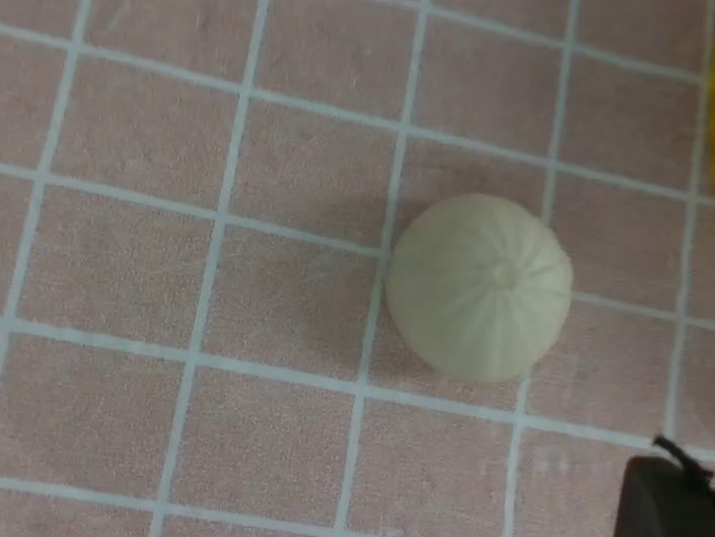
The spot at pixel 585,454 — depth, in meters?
0.270 m
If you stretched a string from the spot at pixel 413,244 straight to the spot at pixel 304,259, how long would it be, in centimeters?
3.2 cm
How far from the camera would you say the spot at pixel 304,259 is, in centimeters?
26.1 cm
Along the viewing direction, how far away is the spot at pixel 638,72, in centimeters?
29.7 cm
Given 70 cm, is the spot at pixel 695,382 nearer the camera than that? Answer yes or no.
yes
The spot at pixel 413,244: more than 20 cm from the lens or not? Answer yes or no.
yes
